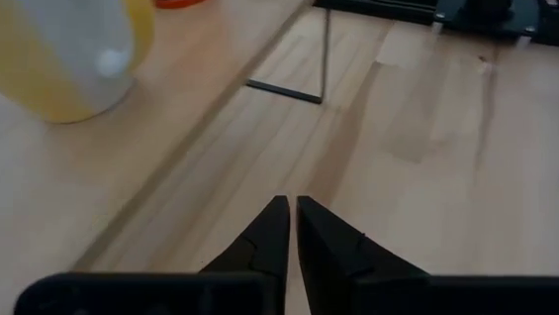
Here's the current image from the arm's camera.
### What depth does the camera see pixel column 171, row 76 at, in millimeters? A rough figure will do.
Close to 194 mm.

### how far is it pixel column 62, row 51 to pixel column 486, row 225
Report lengths in millimeters. A rough figure will do.
That's roughly 325 mm.

### For this image, is pixel column 62, row 51 less than 200 mm away from the camera? Answer yes or no.
Yes

### Which one is closer up, pixel column 309, row 205 or pixel column 233, row 157?
Should be pixel column 309, row 205.

### Estimate the distance between the camera and pixel column 282, row 158. Report lengths in millimeters. A rough figure will do.
It's roughly 338 mm from the lens.

### Nearer to camera: pixel column 486, row 225, or pixel column 515, row 119?
The nearer one is pixel column 486, row 225.

### Calculate the distance from pixel column 282, row 158 to pixel column 171, row 76. Report lengths in millimeters. A rough figure will do.
Roughly 167 mm.

### Calculate the distance from pixel column 233, row 157 to pixel column 515, row 119. Report lengths in millimeters. A rough figure will do.
Roughly 309 mm in a straight line.

